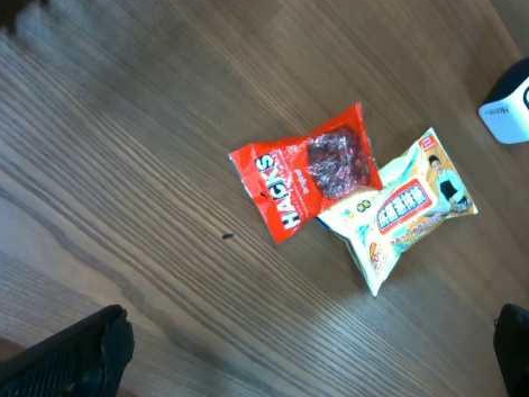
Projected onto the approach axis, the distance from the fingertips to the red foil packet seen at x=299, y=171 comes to 30.7 cm.
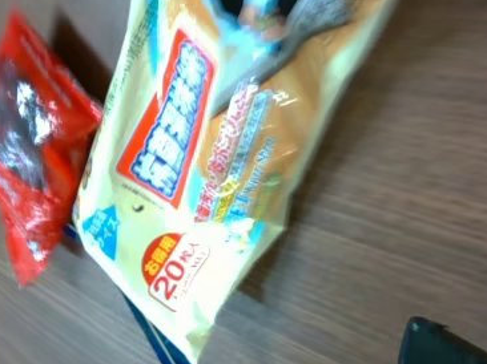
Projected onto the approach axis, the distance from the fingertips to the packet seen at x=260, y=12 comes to 9.1 cm.
